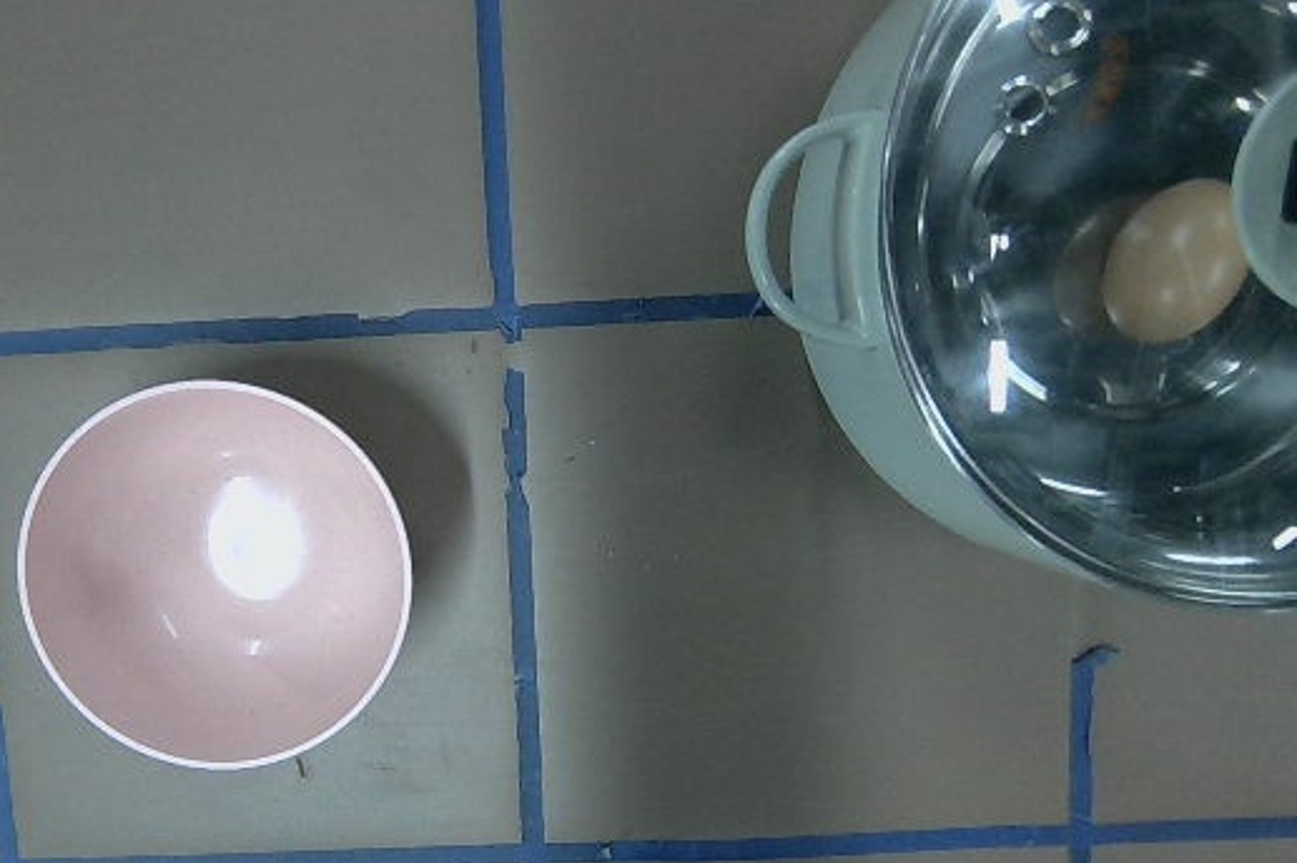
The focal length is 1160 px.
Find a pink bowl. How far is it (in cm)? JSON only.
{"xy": [214, 573], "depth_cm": 50.2}
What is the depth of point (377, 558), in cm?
47.6
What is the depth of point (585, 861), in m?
0.52
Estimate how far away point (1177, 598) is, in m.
0.36
